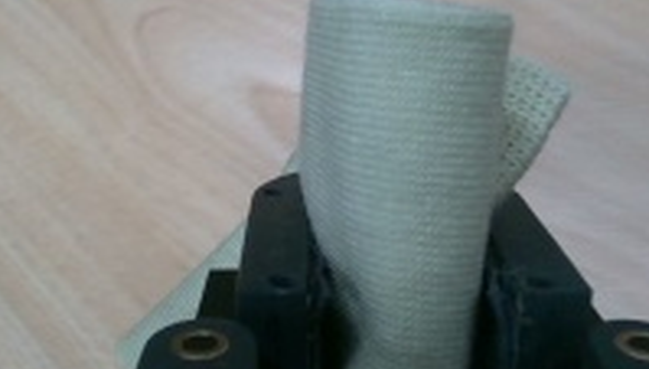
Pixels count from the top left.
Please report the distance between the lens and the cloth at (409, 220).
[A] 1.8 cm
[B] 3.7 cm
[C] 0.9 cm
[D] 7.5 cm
D
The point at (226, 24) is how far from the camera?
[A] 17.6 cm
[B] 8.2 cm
A
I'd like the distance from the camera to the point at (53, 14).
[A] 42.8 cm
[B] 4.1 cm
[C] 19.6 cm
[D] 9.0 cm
C
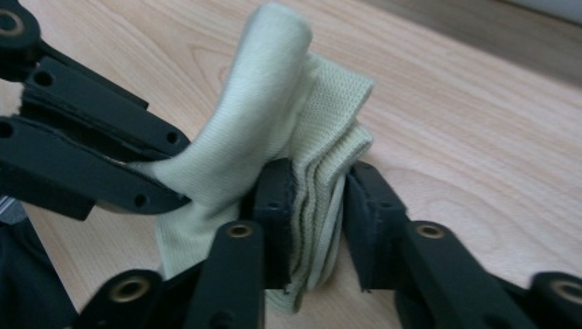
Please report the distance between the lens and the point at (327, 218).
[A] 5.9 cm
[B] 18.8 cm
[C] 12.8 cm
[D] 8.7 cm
D
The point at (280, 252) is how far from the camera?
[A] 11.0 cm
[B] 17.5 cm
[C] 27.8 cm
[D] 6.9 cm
D
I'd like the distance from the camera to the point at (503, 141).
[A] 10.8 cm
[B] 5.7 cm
A
